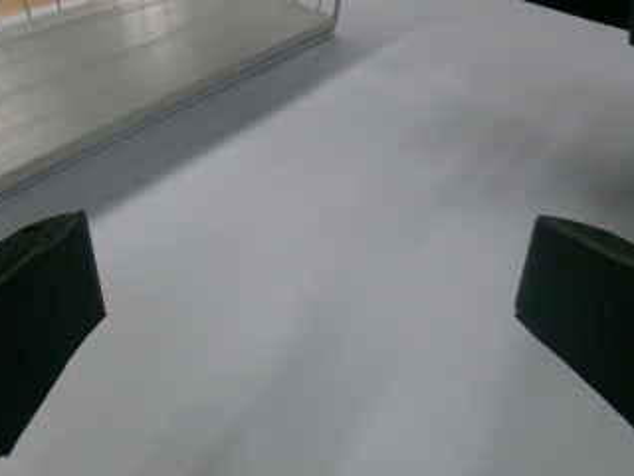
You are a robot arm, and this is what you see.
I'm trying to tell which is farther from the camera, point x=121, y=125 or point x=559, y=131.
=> Point x=559, y=131
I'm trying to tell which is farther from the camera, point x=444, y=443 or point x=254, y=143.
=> Point x=254, y=143
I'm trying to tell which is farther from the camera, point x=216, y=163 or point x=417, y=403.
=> Point x=216, y=163
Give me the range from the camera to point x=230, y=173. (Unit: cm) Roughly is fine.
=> ~25 centimetres
